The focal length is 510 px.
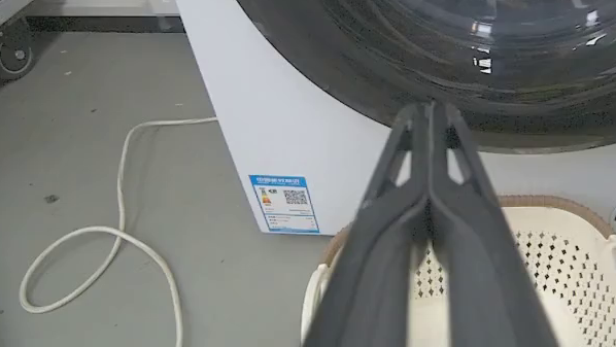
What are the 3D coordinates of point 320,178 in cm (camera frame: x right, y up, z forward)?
(1.5, -0.6, 61.0)

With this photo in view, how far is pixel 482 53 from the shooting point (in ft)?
1.36

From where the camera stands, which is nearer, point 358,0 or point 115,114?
point 358,0

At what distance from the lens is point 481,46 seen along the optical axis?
1.377 ft

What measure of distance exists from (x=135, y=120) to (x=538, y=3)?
2.625 feet

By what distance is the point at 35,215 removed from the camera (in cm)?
89.4

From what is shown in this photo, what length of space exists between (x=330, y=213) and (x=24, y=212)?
51.8cm

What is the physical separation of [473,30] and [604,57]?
0.12 metres

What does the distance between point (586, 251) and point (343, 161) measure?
0.923 feet

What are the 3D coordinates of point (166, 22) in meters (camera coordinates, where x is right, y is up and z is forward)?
(-0.321, 0.347, 1.211)

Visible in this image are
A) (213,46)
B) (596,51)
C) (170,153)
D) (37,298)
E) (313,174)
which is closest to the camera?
(596,51)

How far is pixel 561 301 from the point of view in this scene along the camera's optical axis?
56.3cm

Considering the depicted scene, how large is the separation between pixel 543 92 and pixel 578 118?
0.04 metres

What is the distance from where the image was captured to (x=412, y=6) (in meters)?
0.42

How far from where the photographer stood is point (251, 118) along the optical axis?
56.6 cm

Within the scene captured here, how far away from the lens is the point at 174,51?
116.6 cm

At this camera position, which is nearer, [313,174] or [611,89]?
[611,89]

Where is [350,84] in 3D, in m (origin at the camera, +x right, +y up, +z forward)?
(0.036, 0.077, 0.447)

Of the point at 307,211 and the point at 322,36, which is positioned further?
the point at 307,211

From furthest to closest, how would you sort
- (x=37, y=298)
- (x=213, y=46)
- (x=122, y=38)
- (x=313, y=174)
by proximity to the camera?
1. (x=122, y=38)
2. (x=37, y=298)
3. (x=313, y=174)
4. (x=213, y=46)

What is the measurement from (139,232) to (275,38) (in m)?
0.48

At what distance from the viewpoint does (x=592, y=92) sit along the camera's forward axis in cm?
37.5

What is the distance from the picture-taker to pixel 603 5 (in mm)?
374
